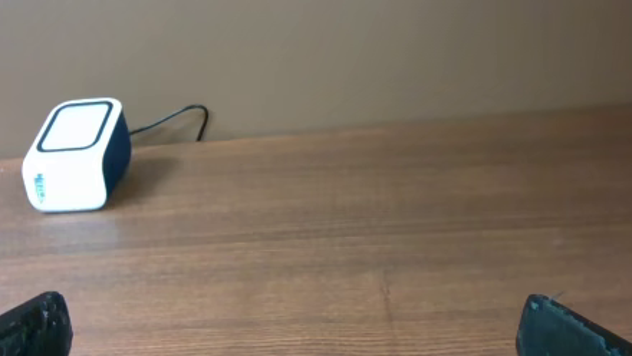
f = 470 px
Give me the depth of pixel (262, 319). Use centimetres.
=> Roughly 34.7 cm
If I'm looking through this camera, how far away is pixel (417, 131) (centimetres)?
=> Roughly 61.3 cm
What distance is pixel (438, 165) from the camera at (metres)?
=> Roughly 0.528 m
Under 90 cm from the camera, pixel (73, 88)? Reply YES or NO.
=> YES
